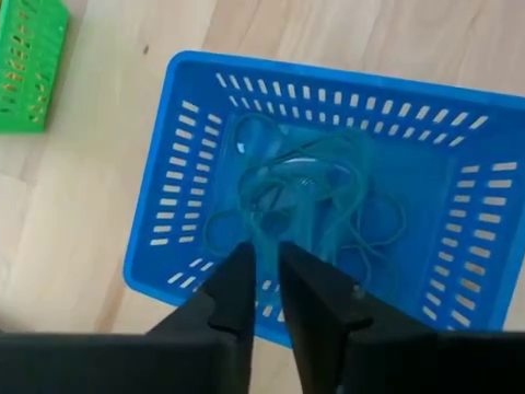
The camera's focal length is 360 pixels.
### Which side edge of the image, left or right, would the blue basket seen at [466, 141] reach first if pushed sideways along the shortest route out?
right

### If this photo were printed as a transparency, would the green basket seen at [28, 38] appear on the right or left when viewed face-down?
right

### To group a napkin with the blue basket seen at [466, 141], which side of the photo, right or left, should it be placed on?
right

